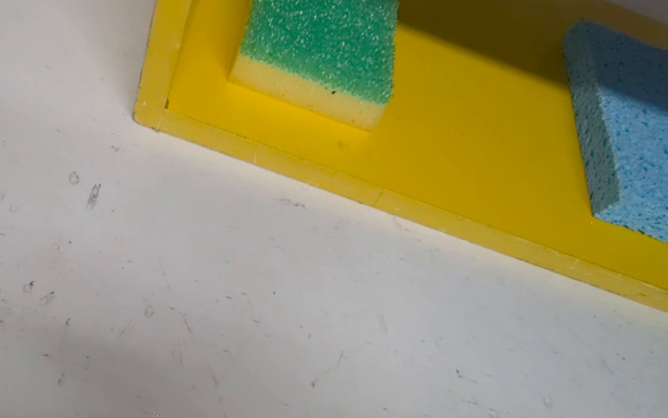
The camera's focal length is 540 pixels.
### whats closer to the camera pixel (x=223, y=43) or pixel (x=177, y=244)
pixel (x=177, y=244)

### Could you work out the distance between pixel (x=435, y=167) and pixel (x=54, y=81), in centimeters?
17.3 cm

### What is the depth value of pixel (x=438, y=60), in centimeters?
31.9 cm

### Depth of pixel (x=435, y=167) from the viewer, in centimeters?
27.5 cm

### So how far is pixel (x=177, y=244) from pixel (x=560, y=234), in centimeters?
17.4 cm

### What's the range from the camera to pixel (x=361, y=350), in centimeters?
22.0 cm

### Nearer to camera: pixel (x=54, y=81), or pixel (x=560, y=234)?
pixel (x=54, y=81)

